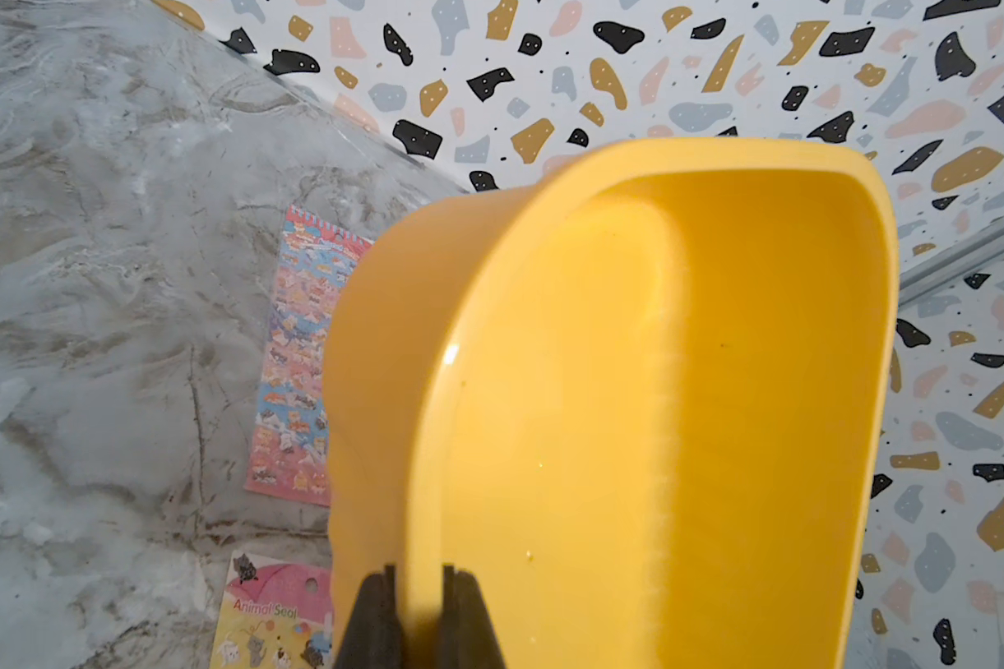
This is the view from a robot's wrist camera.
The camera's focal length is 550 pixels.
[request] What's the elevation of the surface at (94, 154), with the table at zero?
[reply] Its height is 0.0 centimetres.
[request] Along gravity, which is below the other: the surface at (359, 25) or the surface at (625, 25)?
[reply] It's the surface at (359, 25).
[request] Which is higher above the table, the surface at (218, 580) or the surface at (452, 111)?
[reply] It's the surface at (452, 111).
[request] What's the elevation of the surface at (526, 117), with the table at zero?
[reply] Its height is 8.3 centimetres.
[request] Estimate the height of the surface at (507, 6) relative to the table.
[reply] Its height is 15.5 centimetres.
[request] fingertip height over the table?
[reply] The tips are 21.6 centimetres up.
